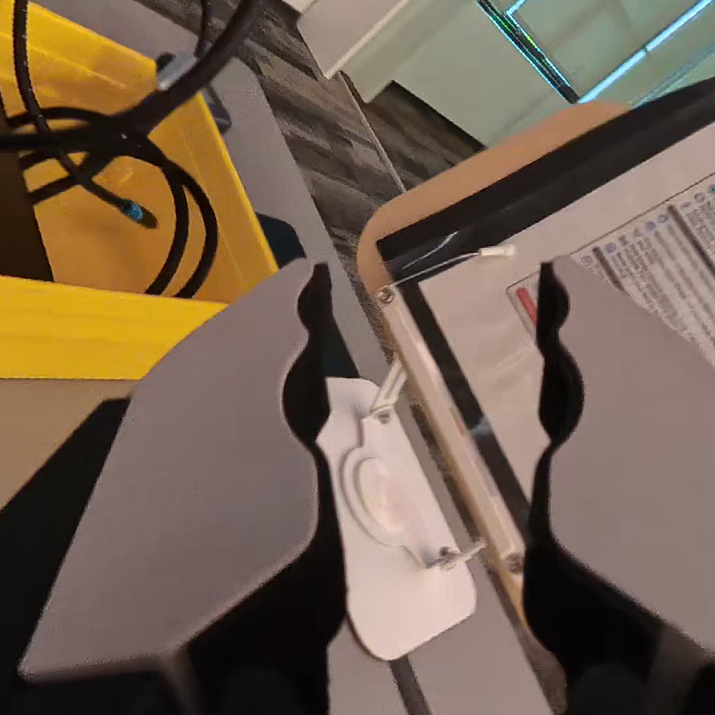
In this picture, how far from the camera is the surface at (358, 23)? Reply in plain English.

I'd say 3.358 m.

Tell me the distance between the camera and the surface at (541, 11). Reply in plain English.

It's roughly 4.326 m from the lens.

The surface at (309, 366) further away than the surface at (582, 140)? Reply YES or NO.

NO

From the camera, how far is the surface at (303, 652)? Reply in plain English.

Looks like 0.080 m.

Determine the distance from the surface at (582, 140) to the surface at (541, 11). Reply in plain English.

Approximately 4.558 m.

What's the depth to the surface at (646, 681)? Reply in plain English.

I'd estimate 0.065 m.

